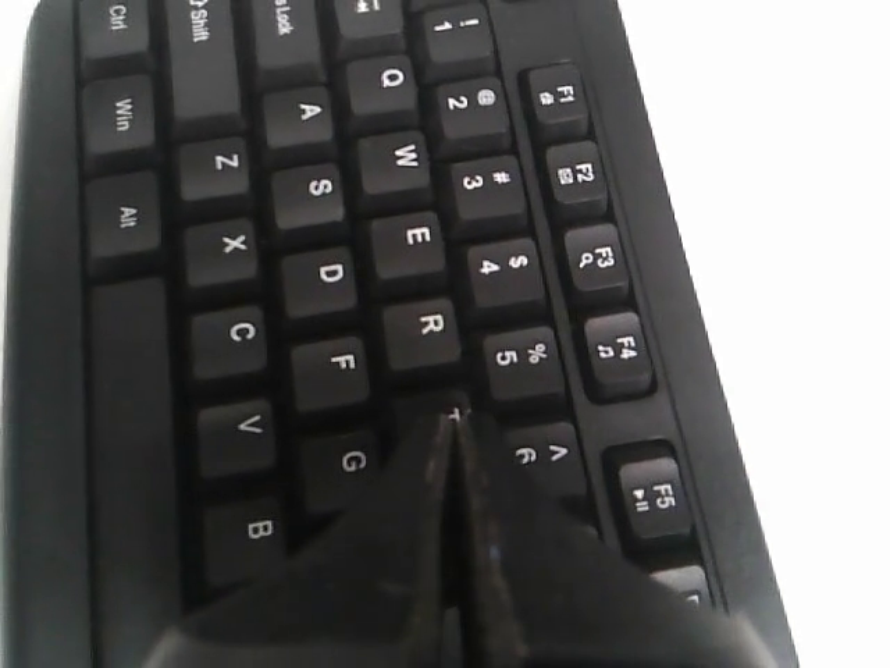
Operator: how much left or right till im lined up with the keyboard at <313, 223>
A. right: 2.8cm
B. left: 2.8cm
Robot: B
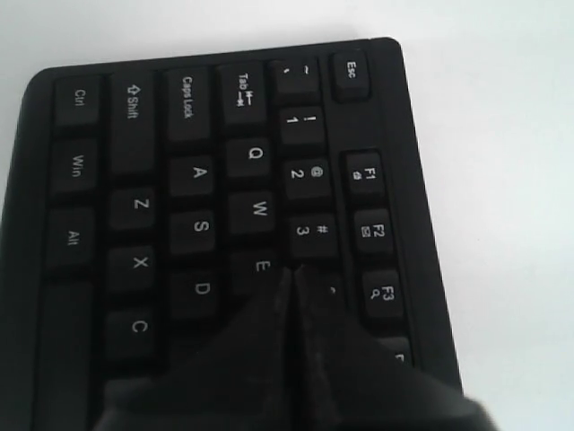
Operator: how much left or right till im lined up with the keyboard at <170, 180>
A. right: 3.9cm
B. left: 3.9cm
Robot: B
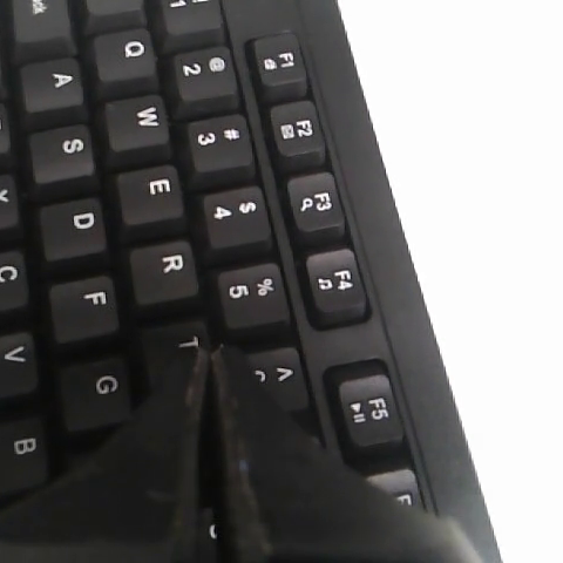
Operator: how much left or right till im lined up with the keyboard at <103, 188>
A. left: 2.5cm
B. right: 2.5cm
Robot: A
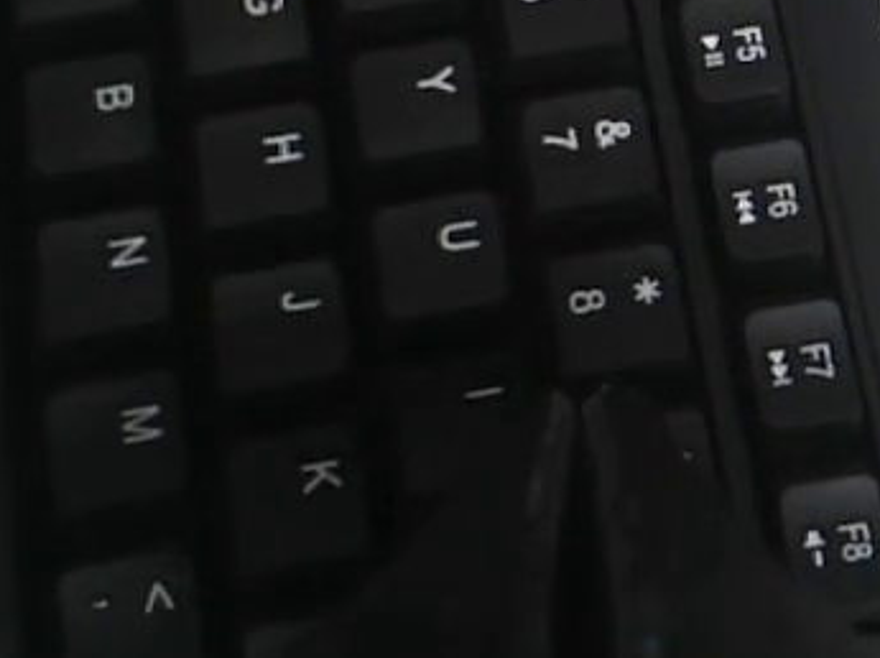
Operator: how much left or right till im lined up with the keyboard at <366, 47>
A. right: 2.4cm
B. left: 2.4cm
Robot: B
